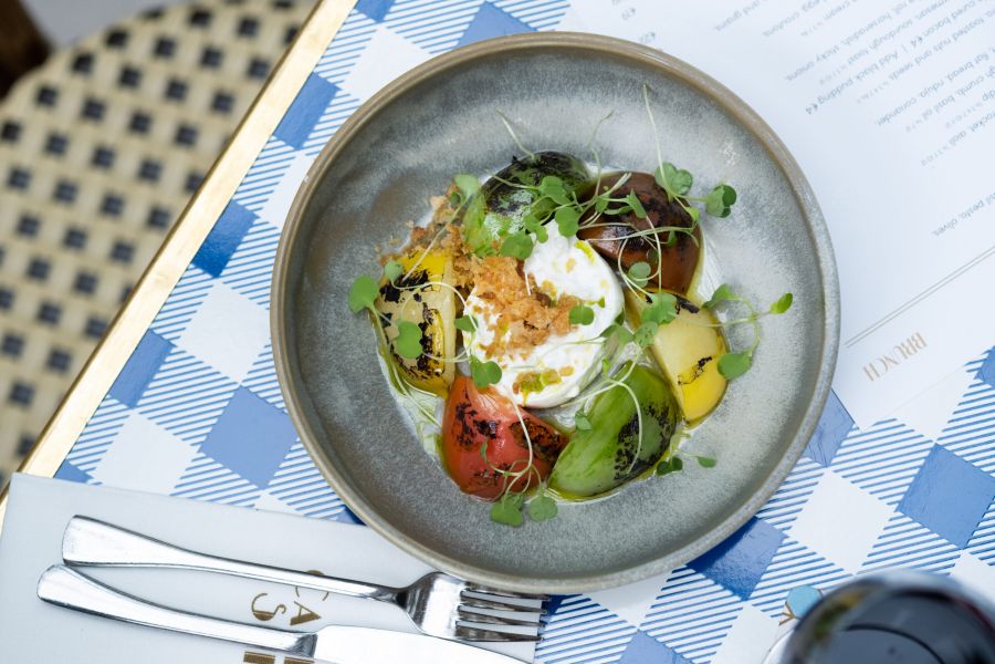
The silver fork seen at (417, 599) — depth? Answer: 56.7 centimetres
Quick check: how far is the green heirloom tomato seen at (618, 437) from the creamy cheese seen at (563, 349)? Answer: 4.2 centimetres
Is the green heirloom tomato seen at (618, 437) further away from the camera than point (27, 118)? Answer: no
